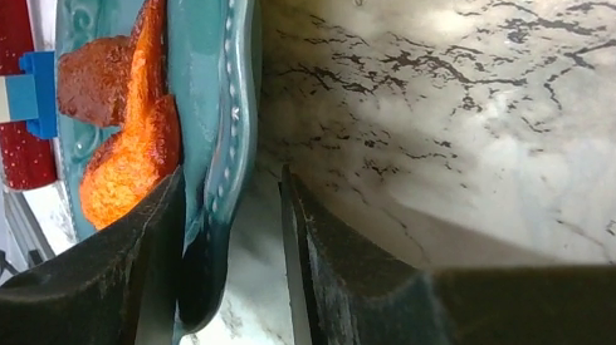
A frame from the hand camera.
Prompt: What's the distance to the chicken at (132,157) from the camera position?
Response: Around 17 cm

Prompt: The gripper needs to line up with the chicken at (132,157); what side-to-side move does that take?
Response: 3 cm to the left

